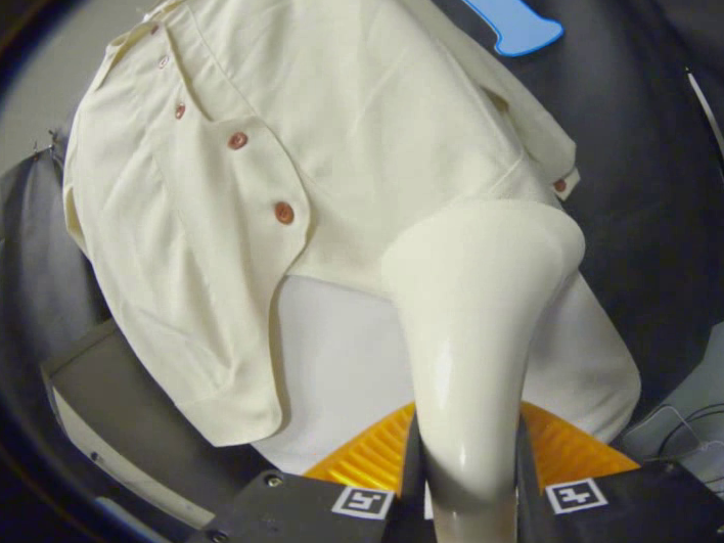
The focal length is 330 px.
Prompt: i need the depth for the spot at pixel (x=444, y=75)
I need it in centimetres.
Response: approx. 18.9 centimeters

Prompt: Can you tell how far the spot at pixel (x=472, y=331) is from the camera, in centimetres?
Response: approx. 10.9 centimeters

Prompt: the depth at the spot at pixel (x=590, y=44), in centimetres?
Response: approx. 36.4 centimeters

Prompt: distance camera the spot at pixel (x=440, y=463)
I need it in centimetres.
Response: approx. 9.7 centimeters

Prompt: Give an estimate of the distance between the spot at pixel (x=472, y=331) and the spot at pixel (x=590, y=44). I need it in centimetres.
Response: approx. 65.9 centimeters

